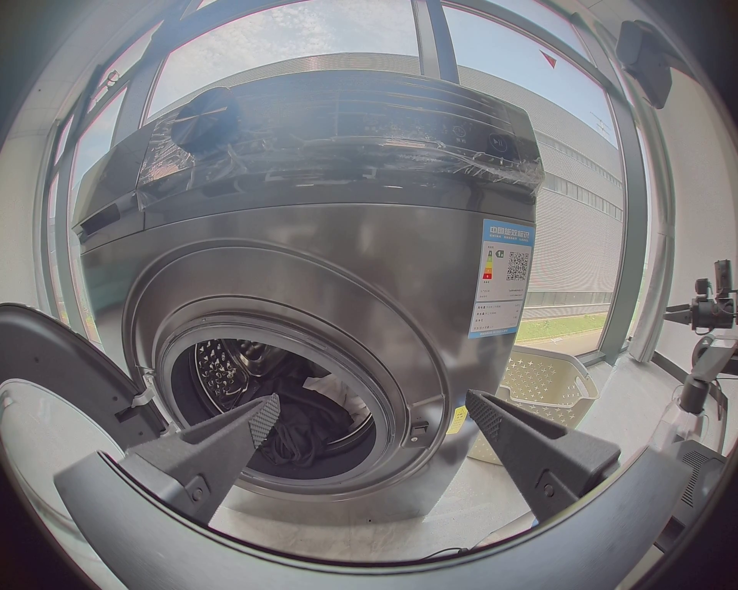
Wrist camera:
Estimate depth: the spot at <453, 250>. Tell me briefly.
15.4 centimeters, roughly.
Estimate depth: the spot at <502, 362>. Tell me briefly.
19.6 centimeters, roughly.
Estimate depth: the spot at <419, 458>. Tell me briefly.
24.3 centimeters, roughly.
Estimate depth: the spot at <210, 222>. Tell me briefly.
13.1 centimeters, roughly.
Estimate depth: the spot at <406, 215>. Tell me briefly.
14.2 centimeters, roughly.
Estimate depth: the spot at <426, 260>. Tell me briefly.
15.5 centimeters, roughly.
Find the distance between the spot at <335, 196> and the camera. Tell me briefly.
Looks like 13.3 centimeters.
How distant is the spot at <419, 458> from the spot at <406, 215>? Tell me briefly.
I get 32.7 centimeters.
